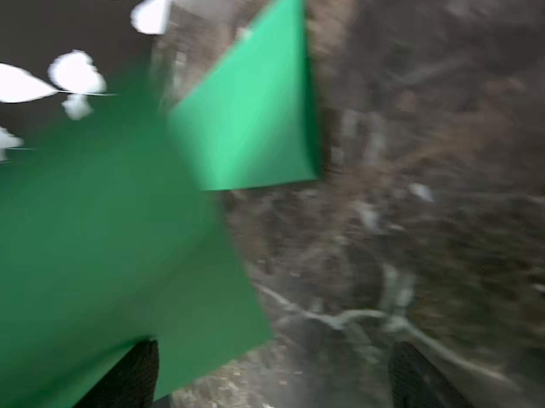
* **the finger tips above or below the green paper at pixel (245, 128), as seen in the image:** Below
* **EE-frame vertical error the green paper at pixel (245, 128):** 1.9 cm up
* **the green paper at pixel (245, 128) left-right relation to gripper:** Left
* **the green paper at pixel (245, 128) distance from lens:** 23.7 cm
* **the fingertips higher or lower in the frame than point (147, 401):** Higher
